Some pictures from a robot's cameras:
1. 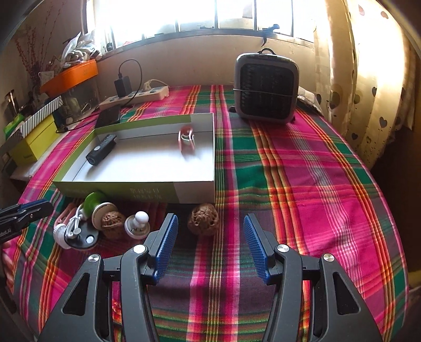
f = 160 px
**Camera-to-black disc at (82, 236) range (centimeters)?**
Approx. 12.2 centimetres

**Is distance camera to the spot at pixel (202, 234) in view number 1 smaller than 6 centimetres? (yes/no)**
No

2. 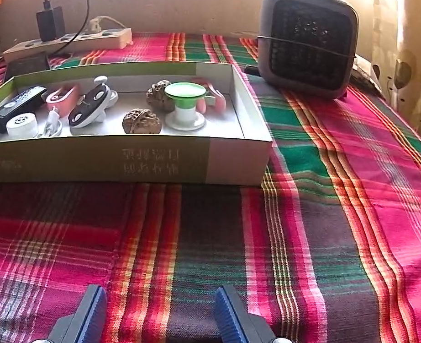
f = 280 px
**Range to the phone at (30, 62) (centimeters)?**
Approx. 37.2 centimetres

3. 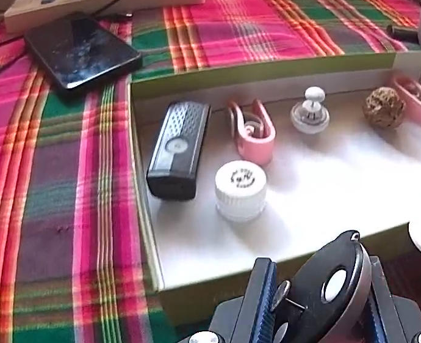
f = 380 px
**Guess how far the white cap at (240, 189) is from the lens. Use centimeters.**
Approx. 19.0 centimetres

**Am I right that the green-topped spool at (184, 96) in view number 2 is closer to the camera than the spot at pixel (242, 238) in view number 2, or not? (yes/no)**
No

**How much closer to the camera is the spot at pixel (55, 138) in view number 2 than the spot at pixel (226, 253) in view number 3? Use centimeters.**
3.9 centimetres

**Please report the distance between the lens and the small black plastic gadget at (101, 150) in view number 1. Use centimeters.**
Approx. 22.5 centimetres

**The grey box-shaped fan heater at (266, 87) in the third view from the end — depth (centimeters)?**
Approx. 23.6 centimetres

